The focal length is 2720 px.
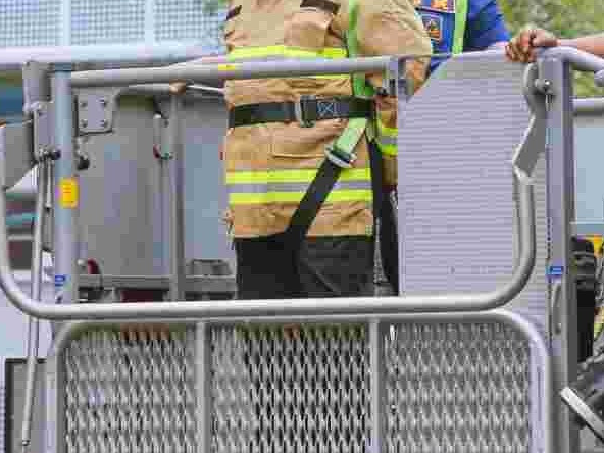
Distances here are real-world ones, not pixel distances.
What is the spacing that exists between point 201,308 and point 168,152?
1.17 m

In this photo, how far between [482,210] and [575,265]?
0.36m

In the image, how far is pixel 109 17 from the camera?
2767 cm

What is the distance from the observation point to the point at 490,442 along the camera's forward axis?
6.60 meters

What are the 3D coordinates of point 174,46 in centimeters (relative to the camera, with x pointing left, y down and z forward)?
(126, -179, 2698)

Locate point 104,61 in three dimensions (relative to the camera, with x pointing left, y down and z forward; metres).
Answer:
(0.59, -0.49, 8.08)

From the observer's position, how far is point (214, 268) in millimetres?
8000

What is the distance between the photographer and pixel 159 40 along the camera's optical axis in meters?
27.2

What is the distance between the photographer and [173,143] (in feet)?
25.9

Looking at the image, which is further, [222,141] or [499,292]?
[222,141]

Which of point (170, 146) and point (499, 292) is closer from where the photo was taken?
point (499, 292)

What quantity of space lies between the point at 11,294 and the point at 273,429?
752 mm

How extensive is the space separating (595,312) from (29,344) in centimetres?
149

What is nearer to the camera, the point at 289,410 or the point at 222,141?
the point at 289,410

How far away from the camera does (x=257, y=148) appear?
717 centimetres

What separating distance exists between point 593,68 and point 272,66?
826 mm

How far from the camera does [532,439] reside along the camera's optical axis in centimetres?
652

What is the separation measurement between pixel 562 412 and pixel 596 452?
190mm

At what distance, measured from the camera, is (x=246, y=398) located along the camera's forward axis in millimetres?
6847

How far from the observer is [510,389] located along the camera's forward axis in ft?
21.6

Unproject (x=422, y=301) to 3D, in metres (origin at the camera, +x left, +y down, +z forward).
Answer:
(-0.29, 0.18, 6.57)
